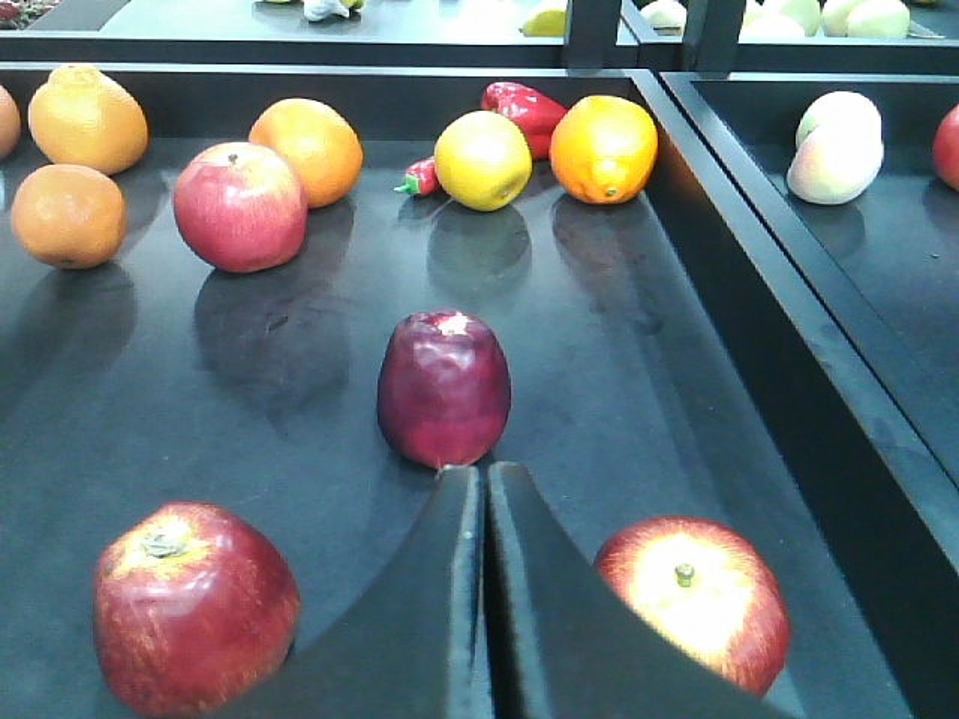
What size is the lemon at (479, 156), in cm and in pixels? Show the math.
Actual span ≈ 8.5 cm
Edges: (448, 125), (518, 195)
Span in the image = √((518 − 448)² + (195 − 125)²) = 99 px
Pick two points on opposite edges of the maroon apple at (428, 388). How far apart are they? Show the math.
Actual span ≈ 7.1 cm
Edges: (378, 388), (510, 388)
Span in the image = 510 − 378 = 132 px
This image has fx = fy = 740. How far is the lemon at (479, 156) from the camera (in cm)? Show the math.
Depth = focal length × actual span ÷ span in the image = 740 × 8.5 ÷ 99 = 63.5 cm
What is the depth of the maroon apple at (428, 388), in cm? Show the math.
Depth = focal length × actual span ÷ span in the image = 740 × 7.1 ÷ 132 = 39.8 cm
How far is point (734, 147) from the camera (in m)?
0.628
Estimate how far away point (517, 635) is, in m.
0.073
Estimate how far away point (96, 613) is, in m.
0.277
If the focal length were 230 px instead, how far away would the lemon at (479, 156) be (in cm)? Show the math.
Depth = focal length × actual span ÷ span in the image = 230 × 8.5 ÷ 99 = 19.7 cm
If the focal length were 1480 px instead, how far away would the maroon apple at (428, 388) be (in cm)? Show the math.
Depth = focal length × actual span ÷ span in the image = 1480 × 7.1 ÷ 132 = 79.6 cm
